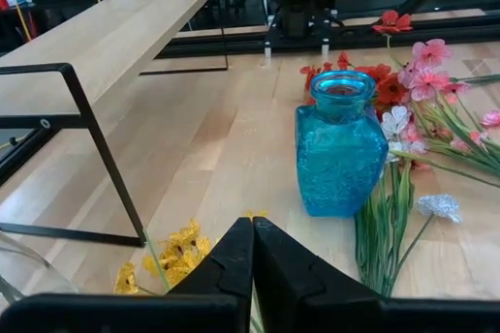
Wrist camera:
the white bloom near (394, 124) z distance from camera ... 331 mm
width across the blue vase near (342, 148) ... 66 mm
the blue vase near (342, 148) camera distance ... 238 mm
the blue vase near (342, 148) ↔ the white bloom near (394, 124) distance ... 137 mm
